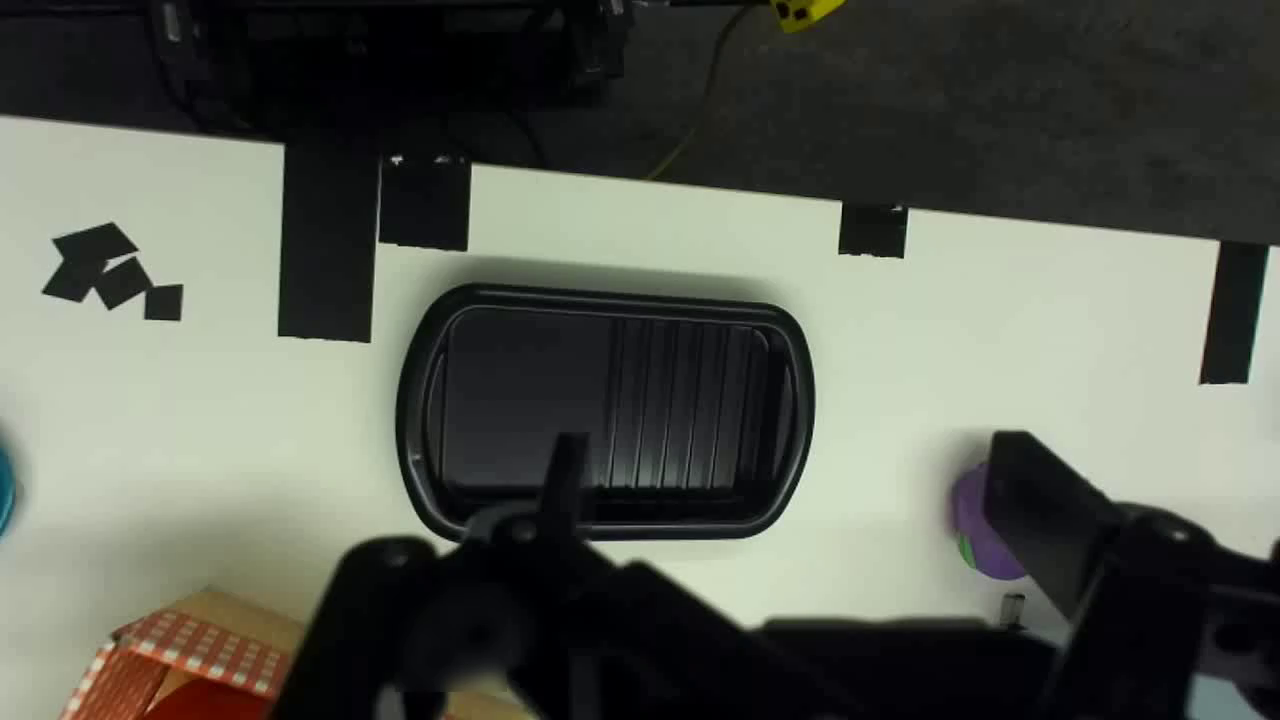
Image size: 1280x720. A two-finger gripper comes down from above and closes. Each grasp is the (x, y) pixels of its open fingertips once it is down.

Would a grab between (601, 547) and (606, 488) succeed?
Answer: Yes

